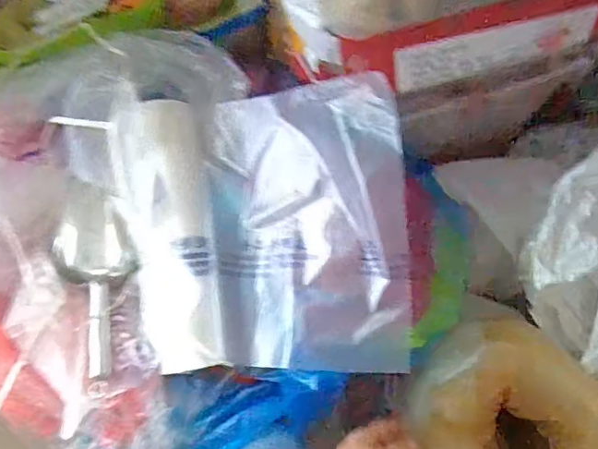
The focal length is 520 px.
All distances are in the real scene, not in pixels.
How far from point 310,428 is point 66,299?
0.252 m

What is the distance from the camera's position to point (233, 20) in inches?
23.04

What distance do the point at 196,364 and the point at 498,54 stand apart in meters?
0.385

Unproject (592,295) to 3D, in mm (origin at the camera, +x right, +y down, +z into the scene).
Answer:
(322, 78, 593)

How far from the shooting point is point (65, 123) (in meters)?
0.450

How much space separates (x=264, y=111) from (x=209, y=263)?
0.151 meters

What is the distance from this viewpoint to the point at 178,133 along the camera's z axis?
515mm

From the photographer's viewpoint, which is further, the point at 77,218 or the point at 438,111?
the point at 438,111

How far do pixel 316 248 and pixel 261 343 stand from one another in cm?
9.6

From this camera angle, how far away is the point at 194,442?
1.515ft

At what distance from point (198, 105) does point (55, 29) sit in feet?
0.488

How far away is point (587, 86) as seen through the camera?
66.0 centimetres

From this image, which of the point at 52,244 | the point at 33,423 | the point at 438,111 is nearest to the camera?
the point at 33,423

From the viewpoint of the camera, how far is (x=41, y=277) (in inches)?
18.78

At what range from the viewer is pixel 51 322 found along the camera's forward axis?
45.7 cm

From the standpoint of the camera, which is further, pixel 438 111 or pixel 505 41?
pixel 438 111

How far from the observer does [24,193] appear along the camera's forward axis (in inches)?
19.87

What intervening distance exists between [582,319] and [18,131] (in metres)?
0.617

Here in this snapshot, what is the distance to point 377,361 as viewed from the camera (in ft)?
1.465

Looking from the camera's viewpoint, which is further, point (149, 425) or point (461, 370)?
point (461, 370)

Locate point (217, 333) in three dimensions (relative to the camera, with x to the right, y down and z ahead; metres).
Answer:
(-0.073, 0.097, 0.463)

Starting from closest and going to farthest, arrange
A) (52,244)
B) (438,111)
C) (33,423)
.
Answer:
(33,423)
(52,244)
(438,111)

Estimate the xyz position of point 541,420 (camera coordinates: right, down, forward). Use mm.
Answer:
(250, 203, 553)
